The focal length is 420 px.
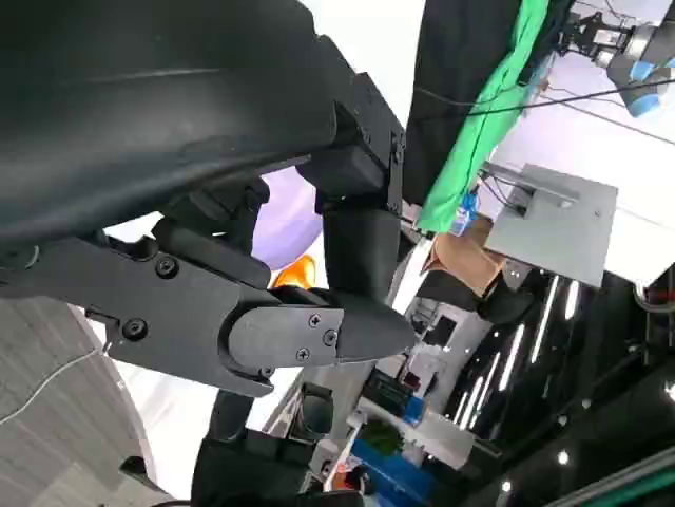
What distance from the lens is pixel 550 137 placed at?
2.09 metres

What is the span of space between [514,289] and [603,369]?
2361mm

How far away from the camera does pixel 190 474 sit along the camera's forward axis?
521 mm

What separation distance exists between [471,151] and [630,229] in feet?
5.71

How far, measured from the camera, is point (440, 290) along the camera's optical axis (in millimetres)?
2109

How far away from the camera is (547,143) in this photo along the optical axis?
2109 millimetres

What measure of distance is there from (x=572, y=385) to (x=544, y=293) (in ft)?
4.60

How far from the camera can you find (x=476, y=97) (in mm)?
782

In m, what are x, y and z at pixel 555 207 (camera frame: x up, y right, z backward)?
(0.167, 0.742, -1.445)

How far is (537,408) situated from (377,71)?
5.00m

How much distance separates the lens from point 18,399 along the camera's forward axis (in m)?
1.15

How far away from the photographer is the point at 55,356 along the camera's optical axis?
1.20 m

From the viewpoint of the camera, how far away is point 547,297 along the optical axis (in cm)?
512.6

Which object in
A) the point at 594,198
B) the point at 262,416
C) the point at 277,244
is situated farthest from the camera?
the point at 594,198

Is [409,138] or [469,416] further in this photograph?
[469,416]

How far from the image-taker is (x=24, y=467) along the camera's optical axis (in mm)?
1277

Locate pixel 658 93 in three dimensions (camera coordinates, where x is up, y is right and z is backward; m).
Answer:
(0.469, 0.912, -1.186)

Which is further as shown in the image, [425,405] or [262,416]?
[425,405]

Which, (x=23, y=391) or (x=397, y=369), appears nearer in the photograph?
(x=23, y=391)

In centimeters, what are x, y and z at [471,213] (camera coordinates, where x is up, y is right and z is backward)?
(13.6, 42.4, -136.6)

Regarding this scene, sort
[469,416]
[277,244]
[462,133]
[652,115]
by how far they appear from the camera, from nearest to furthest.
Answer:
[277,244], [462,133], [652,115], [469,416]

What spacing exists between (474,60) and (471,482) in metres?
5.33

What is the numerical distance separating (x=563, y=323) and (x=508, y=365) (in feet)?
2.73
